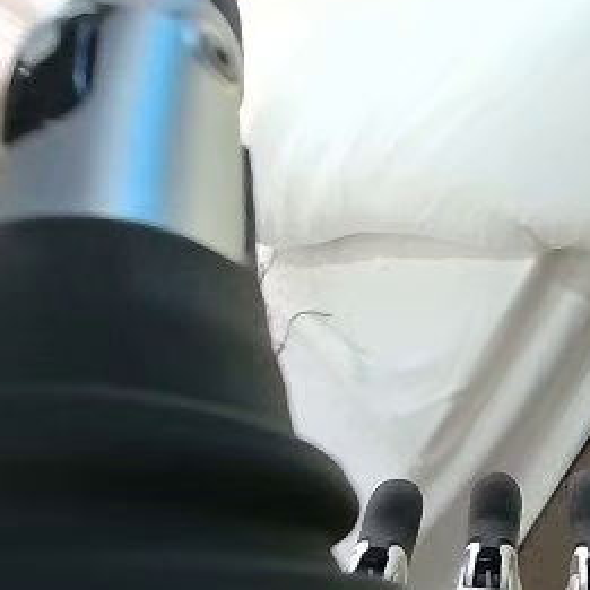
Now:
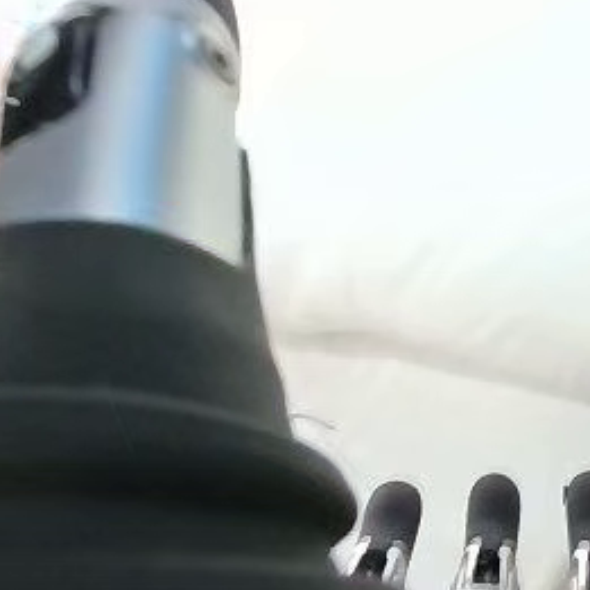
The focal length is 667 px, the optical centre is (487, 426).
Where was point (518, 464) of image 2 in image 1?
[452, 315]
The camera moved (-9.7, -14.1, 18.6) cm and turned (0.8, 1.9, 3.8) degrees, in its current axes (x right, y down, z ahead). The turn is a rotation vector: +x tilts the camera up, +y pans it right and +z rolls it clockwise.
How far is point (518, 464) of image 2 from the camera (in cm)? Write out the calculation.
Match in image 1: (452, 315)
Lens distortion: small
Corrected for the turn = (452, 315) rotated by (-0.8, -1.9, -3.8) degrees = (423, 328)
Shift in y = 328 - 464 = -136 px
Pixels from centre = 328 - 426 = -98 px
Depth = (focal length · move down - pixels from centre · move ahead) / shift = (667 · (-14.1) - (-98) · 18.6) / (-136) = (-9404.7 - (-1822.8)) / (-136) = -7581.9 / (-136) = 55.7 cm
